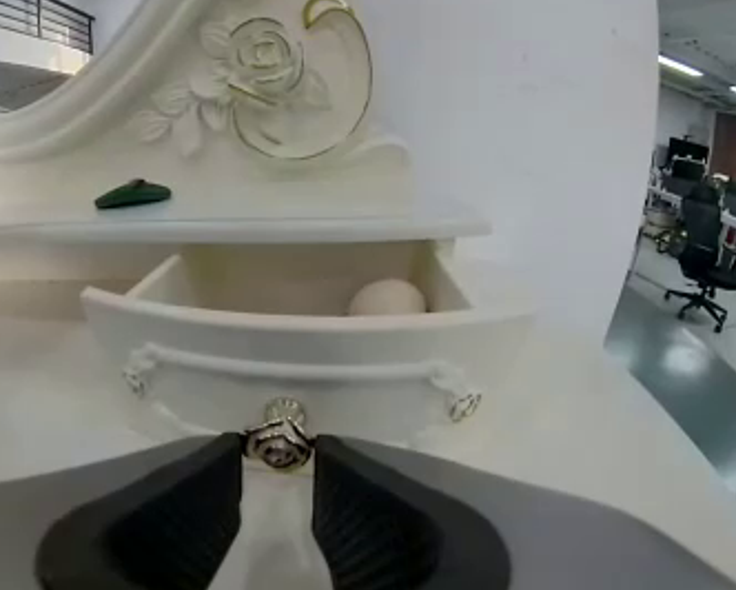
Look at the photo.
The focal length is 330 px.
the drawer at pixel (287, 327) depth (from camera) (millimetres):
107
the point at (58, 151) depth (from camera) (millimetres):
209
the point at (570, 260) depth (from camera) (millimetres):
376
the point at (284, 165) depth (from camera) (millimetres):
261
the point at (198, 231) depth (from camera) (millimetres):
147
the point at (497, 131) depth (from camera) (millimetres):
299
